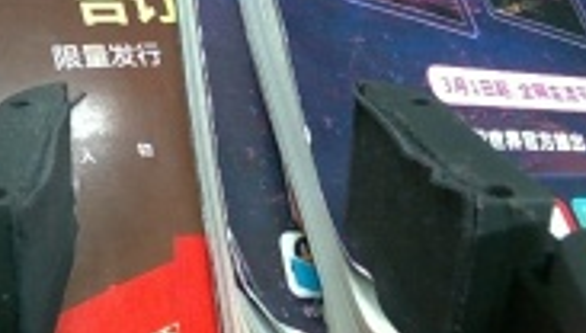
> Farther one, point 389,200 or point 168,161? Answer in JSON.
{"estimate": "point 168,161"}
> Farther one, point 196,30 or point 62,120? Answer in JSON.
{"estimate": "point 196,30"}
> Farther one, point 81,276 or point 497,56? Answer in JSON.
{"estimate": "point 497,56"}
> Camera-to-point 187,155 range (cm)? Answer in JSON.
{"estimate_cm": 14.9}
> Point 497,56 to point 168,161, how far (cm)? Answer in JSON.
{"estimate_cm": 9.2}
